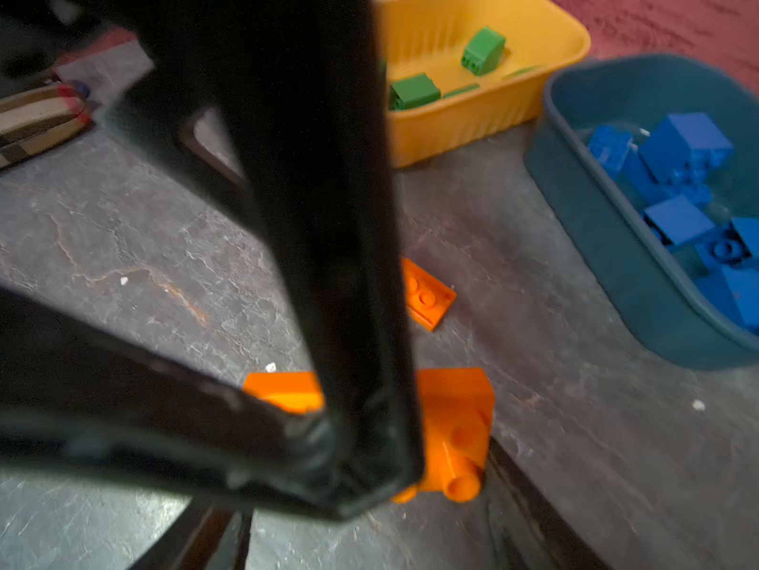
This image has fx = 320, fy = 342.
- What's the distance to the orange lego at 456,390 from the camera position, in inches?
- About 2.9 in.
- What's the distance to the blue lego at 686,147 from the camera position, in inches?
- About 9.4 in.
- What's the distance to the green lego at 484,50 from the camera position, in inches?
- About 13.9 in.
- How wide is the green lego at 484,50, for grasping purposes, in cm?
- About 3.9 cm.
